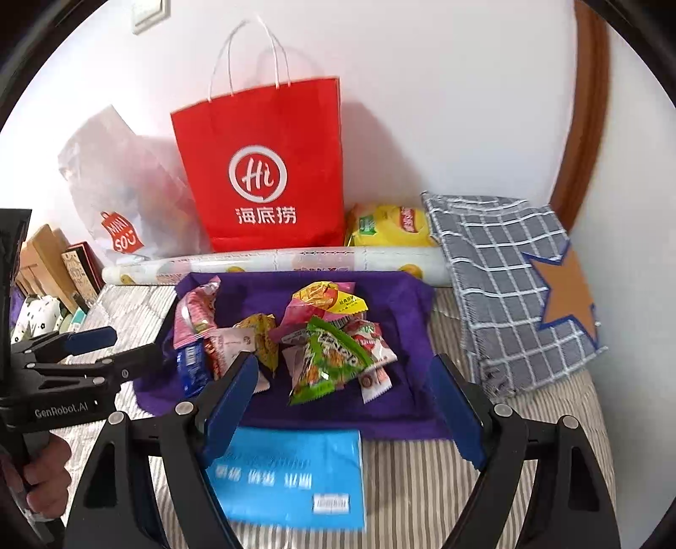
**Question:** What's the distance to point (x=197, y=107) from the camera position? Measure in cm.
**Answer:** 23.1 cm

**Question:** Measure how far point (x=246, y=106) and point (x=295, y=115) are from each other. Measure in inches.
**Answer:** 2.5 in

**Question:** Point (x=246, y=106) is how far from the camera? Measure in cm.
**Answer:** 23.8 cm

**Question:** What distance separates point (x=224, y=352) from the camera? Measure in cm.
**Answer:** 25.2 cm

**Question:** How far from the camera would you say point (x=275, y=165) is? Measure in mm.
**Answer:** 300 mm

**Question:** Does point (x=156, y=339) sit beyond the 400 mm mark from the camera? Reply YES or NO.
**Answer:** NO

